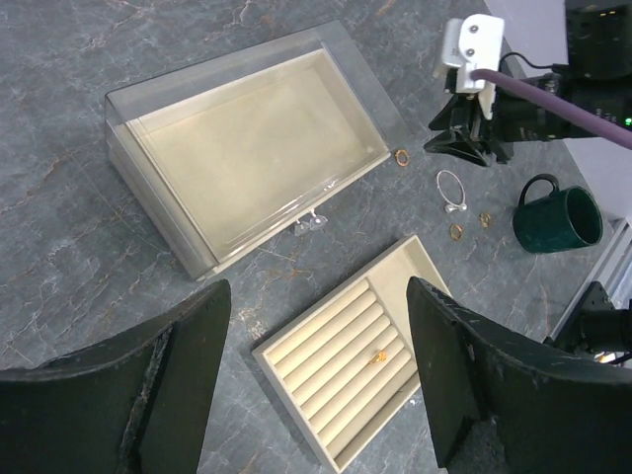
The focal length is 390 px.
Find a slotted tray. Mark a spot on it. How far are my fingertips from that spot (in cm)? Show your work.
Where the fingertips would meet: at (317, 286), depth ≈ 14.9 cm
Slotted tray: at (336, 331), depth ≈ 39.3 cm
Ahead = object depth - fingertip depth = 39.3 - 14.9 = 24.4 cm
Right of the fingertips ≈ 1.6 cm
Down from the fingertips ≈ 7.6 cm
Straight-line distance = √(ahead² + right² + down²) = √(24.4² + 1.6² + 7.6²) = 25.6 cm
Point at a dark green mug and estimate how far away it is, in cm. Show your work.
Pixel: (558, 218)
Opposite edges: (557, 181), (557, 252)
Apparent size = 252 - 181 = 71 px
Actual size ≈ 10.2 cm
Depth = focal length × actual size / apparent size = 390 × 10.2 / 71 = 56.0 cm
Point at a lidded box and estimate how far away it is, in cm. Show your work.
Pixel: (248, 148)
Opposite edges: (138, 199), (360, 55)
Apparent size = √((360 - 138)² + (199 - 55)²) = 265 px
Actual size ≈ 24.6 cm
Depth = focal length × actual size / apparent size = 390 × 24.6 / 265 = 36.2 cm
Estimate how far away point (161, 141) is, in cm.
32.1
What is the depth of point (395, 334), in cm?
42.6
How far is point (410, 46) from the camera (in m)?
0.576
